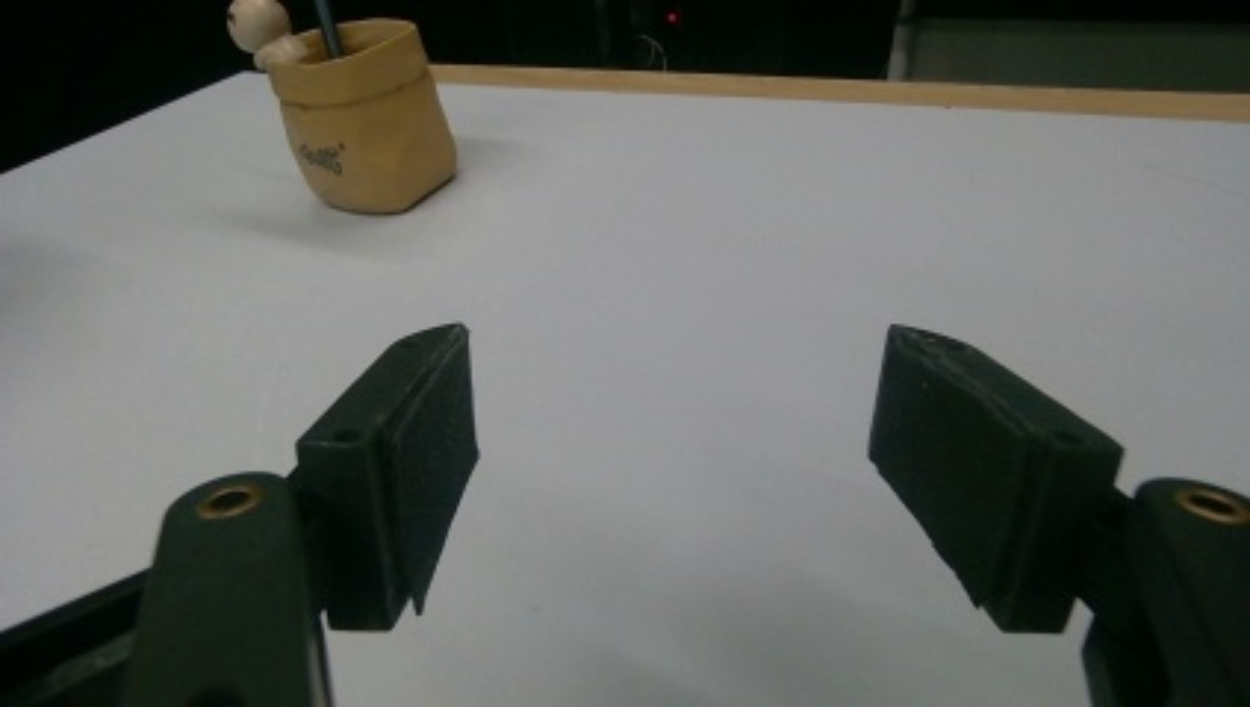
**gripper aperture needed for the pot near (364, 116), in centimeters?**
7.6 centimeters

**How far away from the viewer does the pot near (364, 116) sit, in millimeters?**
295 millimeters

